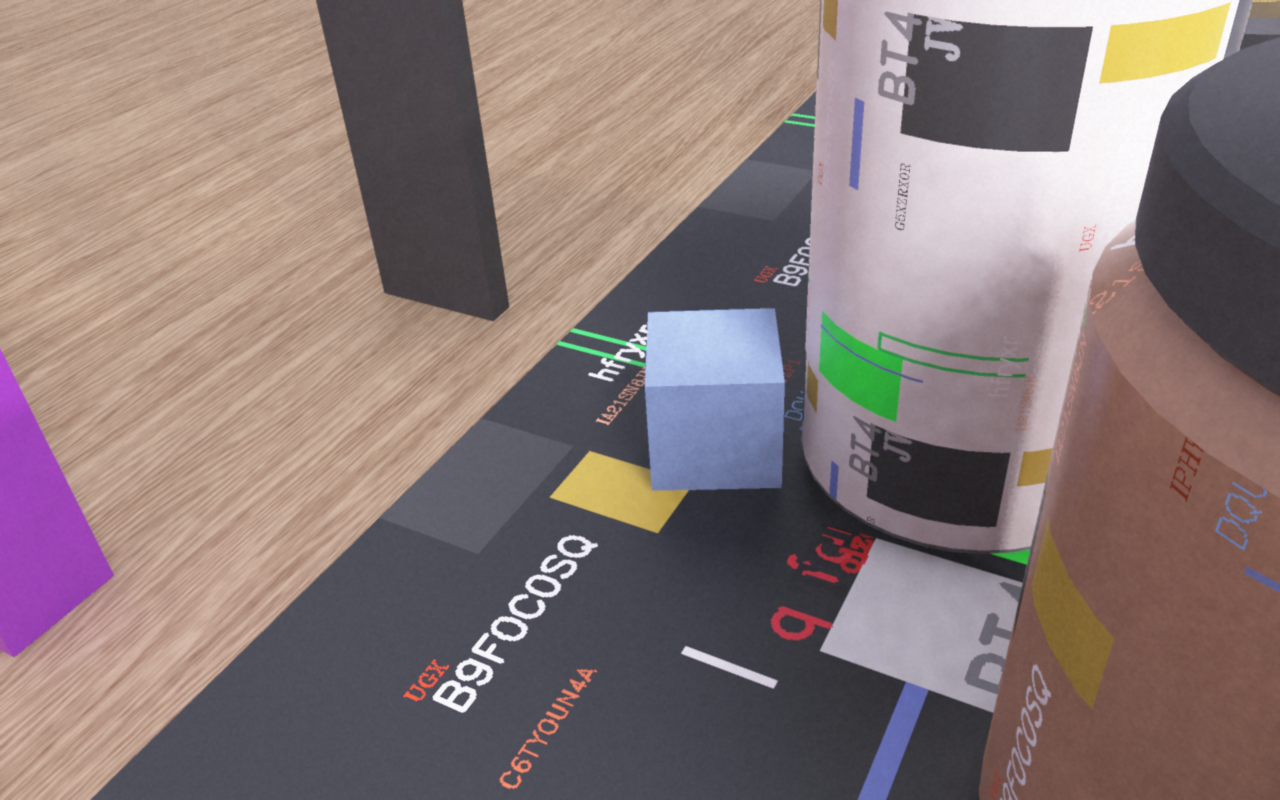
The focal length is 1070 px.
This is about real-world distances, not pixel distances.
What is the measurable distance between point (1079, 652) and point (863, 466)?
3.56 inches

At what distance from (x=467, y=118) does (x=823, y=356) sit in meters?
1.553

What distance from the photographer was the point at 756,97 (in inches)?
104.08

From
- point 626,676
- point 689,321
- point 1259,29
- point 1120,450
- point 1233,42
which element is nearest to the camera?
point 1120,450

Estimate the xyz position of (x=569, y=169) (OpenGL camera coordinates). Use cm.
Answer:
(-15.6, 51.2, -236.9)

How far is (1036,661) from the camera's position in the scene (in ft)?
0.424

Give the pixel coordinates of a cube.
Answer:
[714, 399]

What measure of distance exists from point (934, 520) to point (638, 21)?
318.8 centimetres

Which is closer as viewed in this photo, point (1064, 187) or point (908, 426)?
point (1064, 187)

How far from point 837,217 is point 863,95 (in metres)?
0.024

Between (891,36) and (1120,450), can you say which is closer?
(1120,450)

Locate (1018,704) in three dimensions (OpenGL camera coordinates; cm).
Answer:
(4.9, -3.9, -13.7)

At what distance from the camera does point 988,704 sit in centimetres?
18.3

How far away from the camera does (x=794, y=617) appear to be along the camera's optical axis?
20.1 centimetres

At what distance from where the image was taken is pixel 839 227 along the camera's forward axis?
185 mm

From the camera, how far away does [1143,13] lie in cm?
14.5

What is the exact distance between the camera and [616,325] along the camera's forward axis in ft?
0.939

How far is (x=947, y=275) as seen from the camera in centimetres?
17.3
